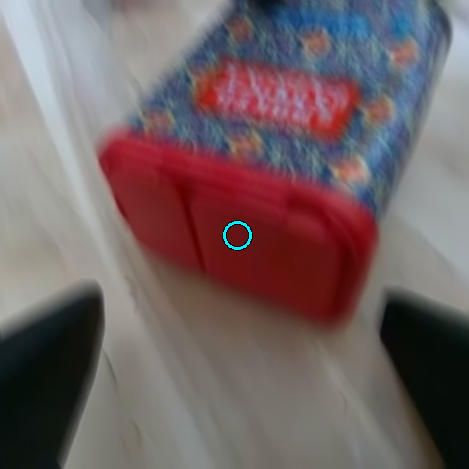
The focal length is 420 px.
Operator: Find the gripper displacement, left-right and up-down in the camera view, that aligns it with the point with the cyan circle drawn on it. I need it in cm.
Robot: left 0.4 cm; up 2.3 cm
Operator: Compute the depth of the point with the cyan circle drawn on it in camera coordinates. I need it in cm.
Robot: roughly 9.5 cm
